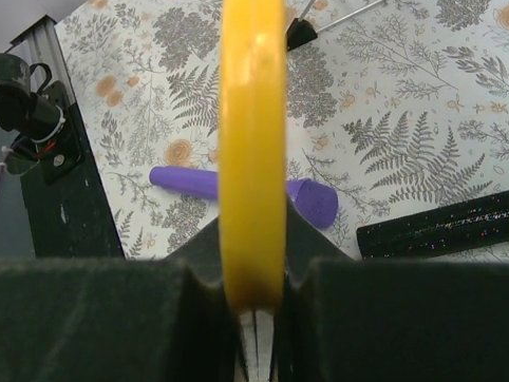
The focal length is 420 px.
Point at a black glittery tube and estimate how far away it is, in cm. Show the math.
Pixel: (476, 221)
Opposite edges: (476, 198), (486, 245)
Span in pixels = √((486 - 476)² + (245 - 198)²) = 48 px
Real span ≈ 3.8 cm
Depth = focal length · real span / span in pixels = 420 · 3.8 / 48 = 33.2 cm
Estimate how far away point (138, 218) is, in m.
0.511
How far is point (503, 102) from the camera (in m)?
0.409
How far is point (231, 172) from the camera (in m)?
0.060
